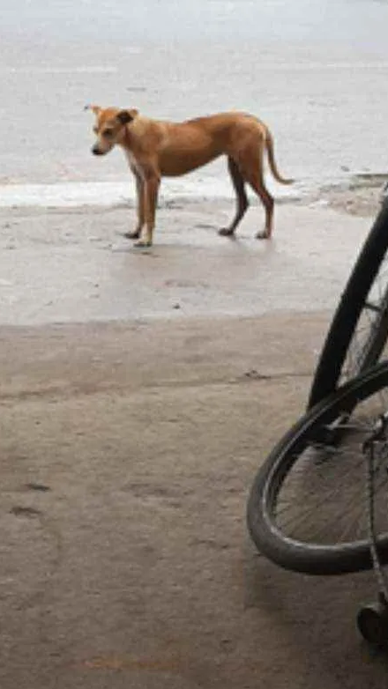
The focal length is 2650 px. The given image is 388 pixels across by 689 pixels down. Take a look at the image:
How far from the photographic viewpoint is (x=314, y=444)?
6209mm

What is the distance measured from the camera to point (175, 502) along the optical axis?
634 centimetres

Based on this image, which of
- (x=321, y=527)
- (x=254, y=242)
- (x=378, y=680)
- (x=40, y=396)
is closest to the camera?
(x=378, y=680)

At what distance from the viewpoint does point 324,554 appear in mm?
5434

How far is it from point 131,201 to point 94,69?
5.32 meters

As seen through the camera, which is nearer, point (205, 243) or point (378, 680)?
point (378, 680)

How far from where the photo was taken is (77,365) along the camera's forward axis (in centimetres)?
828

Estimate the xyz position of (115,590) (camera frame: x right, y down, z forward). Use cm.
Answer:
(-17, 52, 564)

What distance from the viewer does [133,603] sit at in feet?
18.2

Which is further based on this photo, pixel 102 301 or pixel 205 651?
pixel 102 301

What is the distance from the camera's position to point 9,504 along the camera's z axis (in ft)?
20.7

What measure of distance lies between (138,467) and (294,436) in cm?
65

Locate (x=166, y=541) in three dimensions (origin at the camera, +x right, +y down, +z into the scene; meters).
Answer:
(-0.06, 0.45, 6.01)

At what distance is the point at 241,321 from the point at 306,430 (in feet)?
10.6

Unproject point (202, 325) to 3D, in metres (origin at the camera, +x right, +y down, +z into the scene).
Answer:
(0.03, -0.07, 9.29)

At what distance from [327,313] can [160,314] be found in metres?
0.85

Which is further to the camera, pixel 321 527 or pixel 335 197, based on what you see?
pixel 335 197

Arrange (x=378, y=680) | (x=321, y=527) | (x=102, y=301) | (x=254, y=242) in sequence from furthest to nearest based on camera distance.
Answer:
(x=254, y=242) → (x=102, y=301) → (x=321, y=527) → (x=378, y=680)

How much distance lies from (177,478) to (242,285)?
455cm

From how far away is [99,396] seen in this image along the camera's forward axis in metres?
7.59

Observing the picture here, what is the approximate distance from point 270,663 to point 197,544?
85cm

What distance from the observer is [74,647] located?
5258 mm

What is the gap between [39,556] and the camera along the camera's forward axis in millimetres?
5877
